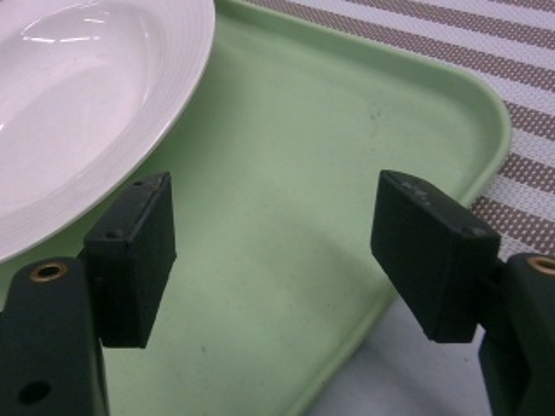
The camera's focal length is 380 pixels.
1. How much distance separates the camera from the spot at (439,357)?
115 millimetres.
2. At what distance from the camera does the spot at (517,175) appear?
141 millimetres.
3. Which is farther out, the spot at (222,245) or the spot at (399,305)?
The spot at (222,245).
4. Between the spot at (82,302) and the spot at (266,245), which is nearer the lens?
The spot at (82,302).
